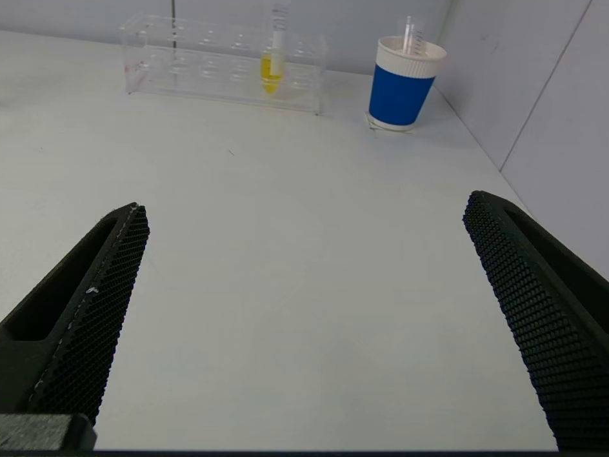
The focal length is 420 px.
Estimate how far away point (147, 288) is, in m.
0.275
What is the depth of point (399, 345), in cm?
26.3
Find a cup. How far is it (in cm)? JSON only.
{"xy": [406, 71], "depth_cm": 45.6}
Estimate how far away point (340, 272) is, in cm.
30.8
